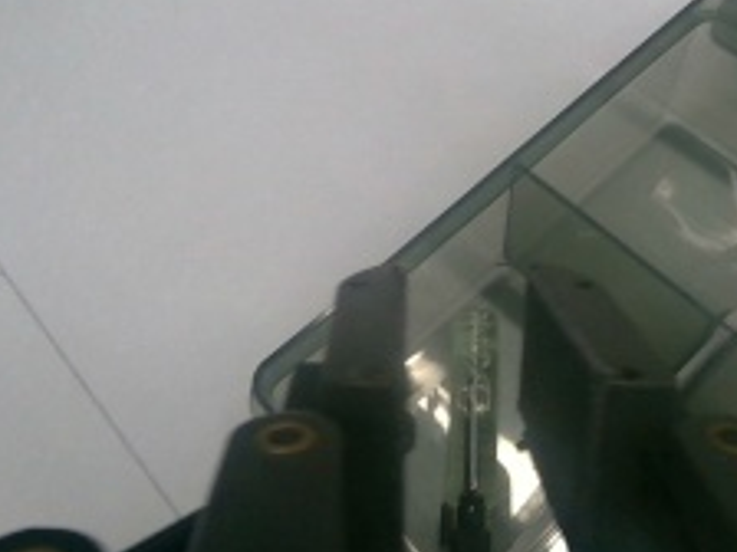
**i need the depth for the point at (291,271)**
0.176 m.

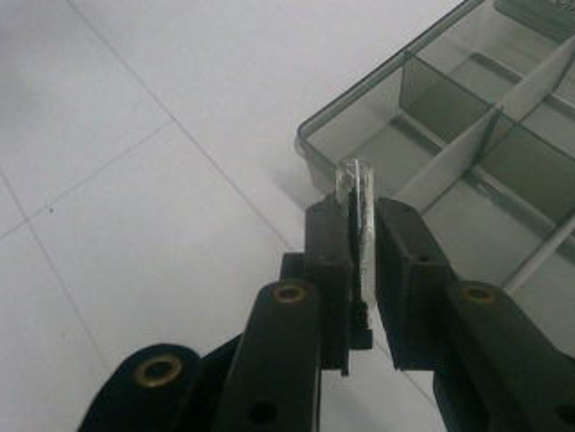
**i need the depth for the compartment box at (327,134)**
0.172 m.

